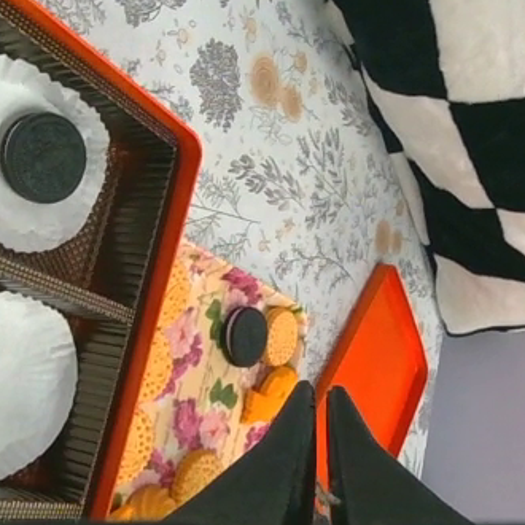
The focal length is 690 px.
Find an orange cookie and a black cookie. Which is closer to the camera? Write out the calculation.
Orange cookie: at (285, 330), depth ≈ 56.7 cm
Black cookie: at (40, 158), depth ≈ 34.5 cm
Comparison: 34.5 < 56.7
Closer: black cookie
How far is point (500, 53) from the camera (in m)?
0.515
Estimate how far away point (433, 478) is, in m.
0.998
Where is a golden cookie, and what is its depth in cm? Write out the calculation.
Pixel: (201, 460)
Opposite edges: (172, 494), (215, 452)
Span in pixels = √((215 − 172)² + (494 − 452)²) = 60 px
True span ≈ 4.4 cm
Depth = focal length × true span / span in pixels = 690 × 4.4 / 60 = 50.6 cm
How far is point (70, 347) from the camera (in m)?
0.372
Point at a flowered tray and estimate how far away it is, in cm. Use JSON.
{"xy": [196, 408], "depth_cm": 49.0}
